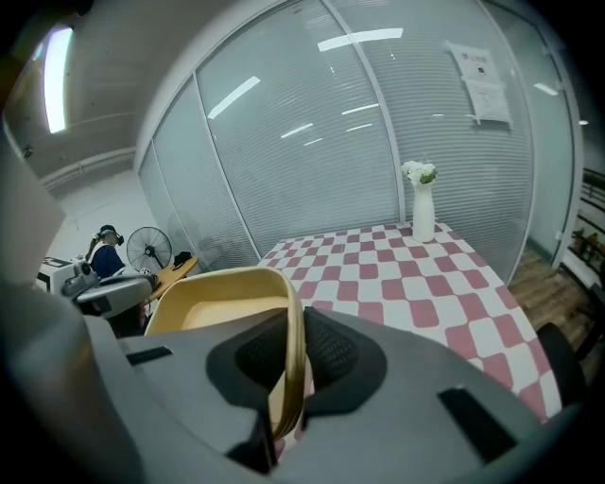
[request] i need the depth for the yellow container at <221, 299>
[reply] I'd say 14.5 centimetres.
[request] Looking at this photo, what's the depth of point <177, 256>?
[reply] It's about 137.0 centimetres away.
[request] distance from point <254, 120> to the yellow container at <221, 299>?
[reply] approx 99.0 centimetres
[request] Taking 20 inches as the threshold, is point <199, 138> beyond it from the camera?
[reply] Yep
